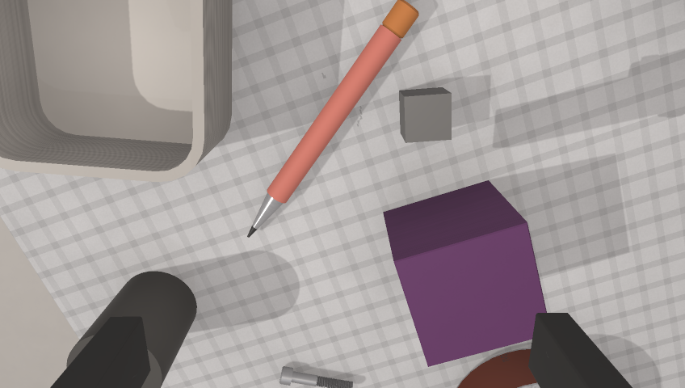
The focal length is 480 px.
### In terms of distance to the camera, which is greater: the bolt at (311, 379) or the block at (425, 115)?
the bolt

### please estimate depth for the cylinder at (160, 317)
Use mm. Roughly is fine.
approx. 221 millimetres

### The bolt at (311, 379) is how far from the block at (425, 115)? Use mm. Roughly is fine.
approx. 157 millimetres

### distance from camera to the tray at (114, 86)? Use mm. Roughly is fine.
approx. 215 millimetres

